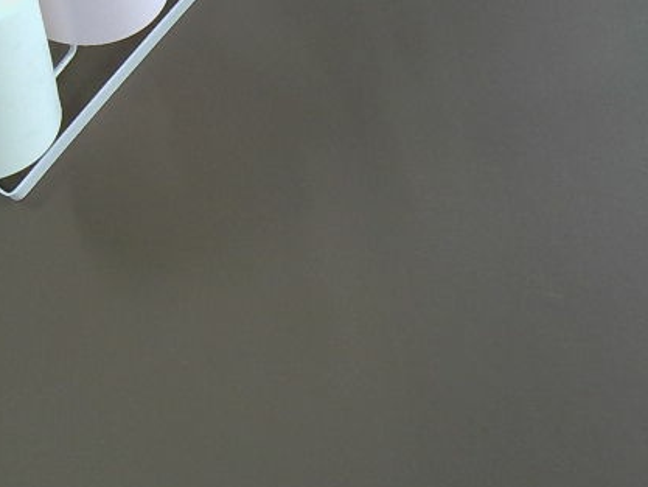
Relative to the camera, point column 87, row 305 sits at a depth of 378 mm.
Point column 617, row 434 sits 397 mm from the camera.
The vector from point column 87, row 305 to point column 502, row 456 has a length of 235 mm.
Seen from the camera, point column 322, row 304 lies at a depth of 390 mm.
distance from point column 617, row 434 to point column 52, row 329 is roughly 308 mm
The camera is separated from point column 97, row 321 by 377 mm.
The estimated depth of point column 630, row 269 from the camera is 409 mm.
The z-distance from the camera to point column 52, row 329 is 375 mm.
